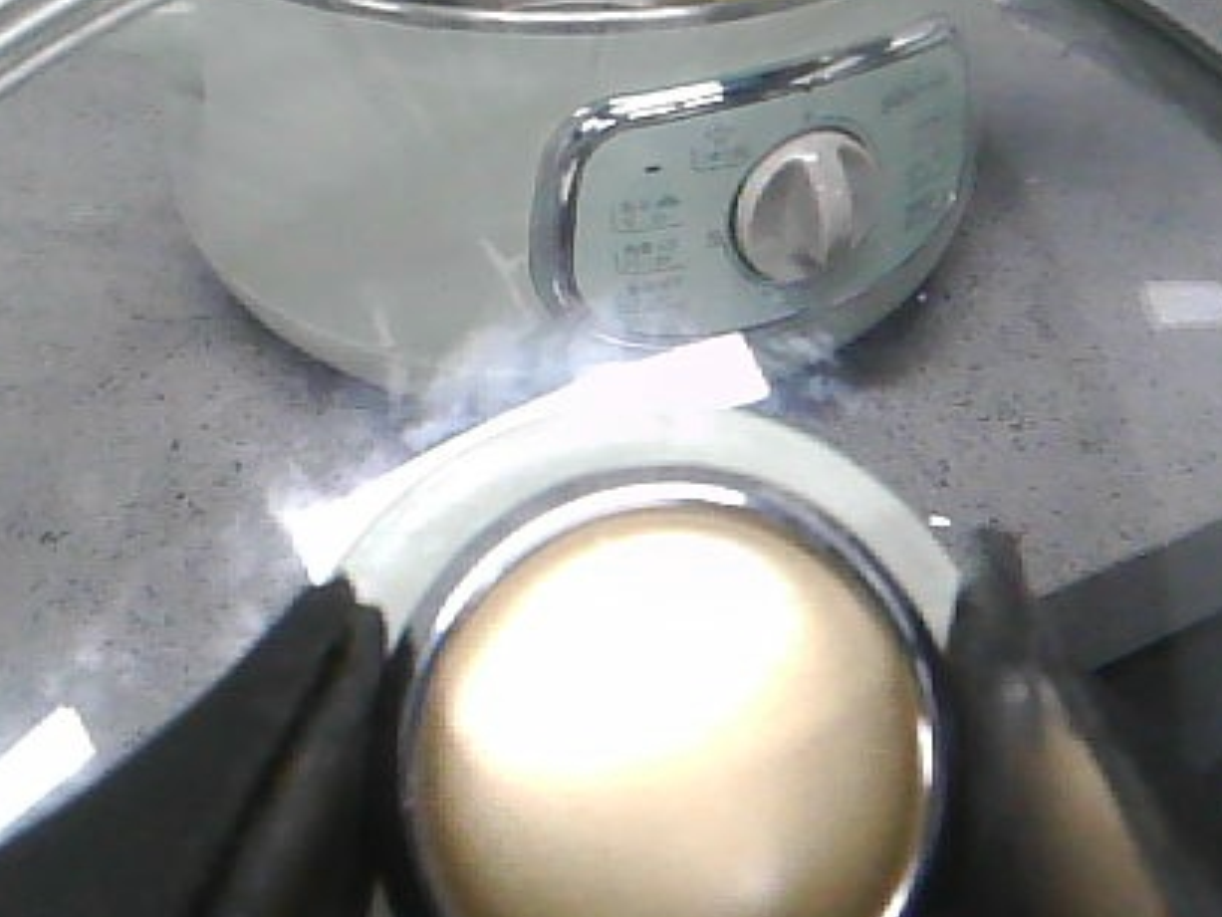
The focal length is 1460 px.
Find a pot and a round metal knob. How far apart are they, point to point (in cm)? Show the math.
Pot: pixel (694, 168), depth ~ 34.7 cm
Round metal knob: pixel (805, 201), depth ~ 36.1 cm
Gap across the image ~ 2.8 cm
Depth gap = 36.1 - 34.7 = 1.4 cm
Distance = sqrt(gap across the image**2 + depth gap**2) = sqrt(2.8**2 + 1.4**2) = 3.1 cm
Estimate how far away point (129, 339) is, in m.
0.44
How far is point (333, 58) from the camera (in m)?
0.34
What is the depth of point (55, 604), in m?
0.37
